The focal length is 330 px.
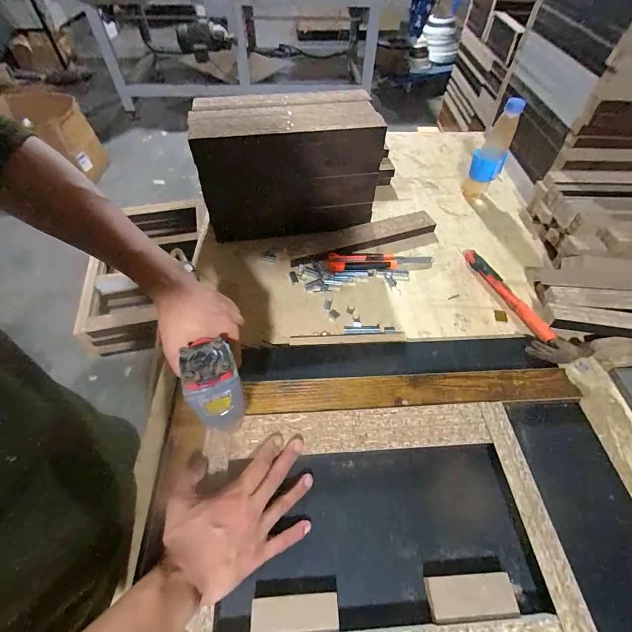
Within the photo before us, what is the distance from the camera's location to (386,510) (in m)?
0.378

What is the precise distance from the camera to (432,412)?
41.8cm

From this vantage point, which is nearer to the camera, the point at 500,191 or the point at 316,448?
the point at 316,448

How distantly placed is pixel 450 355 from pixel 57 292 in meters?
2.025

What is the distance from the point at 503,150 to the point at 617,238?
304 millimetres

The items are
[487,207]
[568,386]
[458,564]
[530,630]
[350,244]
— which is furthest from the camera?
[487,207]

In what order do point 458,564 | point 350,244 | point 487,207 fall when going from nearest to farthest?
point 458,564 < point 350,244 < point 487,207

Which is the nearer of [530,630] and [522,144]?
[530,630]

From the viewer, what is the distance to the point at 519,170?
816 mm

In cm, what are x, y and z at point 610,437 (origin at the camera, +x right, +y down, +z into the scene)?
(39.9, 16.4, 45.0)

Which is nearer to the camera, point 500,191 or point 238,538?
point 238,538

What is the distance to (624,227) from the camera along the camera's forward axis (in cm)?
59.6

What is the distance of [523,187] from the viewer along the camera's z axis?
83.3 centimetres

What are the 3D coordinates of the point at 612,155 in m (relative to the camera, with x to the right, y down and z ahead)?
(0.598, -0.324, 0.670)

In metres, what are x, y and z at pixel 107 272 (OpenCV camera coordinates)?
(-0.653, -0.138, 1.040)

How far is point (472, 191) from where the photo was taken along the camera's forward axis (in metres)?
0.783

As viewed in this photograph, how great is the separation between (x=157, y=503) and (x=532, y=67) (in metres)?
1.200

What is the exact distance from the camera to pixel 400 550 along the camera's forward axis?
0.358 meters

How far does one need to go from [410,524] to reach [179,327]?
1.073 feet

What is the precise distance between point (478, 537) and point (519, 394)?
0.187 meters

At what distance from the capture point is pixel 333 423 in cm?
40.9

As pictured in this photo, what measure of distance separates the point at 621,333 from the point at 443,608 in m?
0.472

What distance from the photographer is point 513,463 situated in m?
0.386
